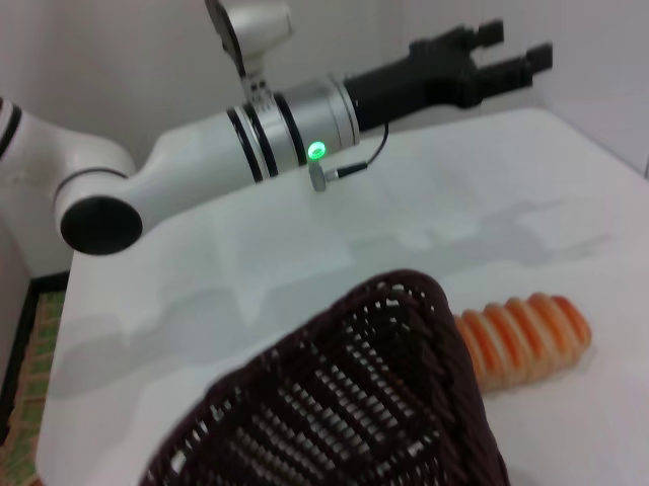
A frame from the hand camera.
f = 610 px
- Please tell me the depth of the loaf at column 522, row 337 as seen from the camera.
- 455 mm
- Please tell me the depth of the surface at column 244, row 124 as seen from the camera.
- 443 mm
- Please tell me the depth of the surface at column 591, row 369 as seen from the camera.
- 484 mm
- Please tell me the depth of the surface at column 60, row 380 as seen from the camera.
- 560 mm
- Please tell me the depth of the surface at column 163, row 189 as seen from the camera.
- 432 mm
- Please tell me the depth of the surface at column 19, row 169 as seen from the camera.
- 431 mm
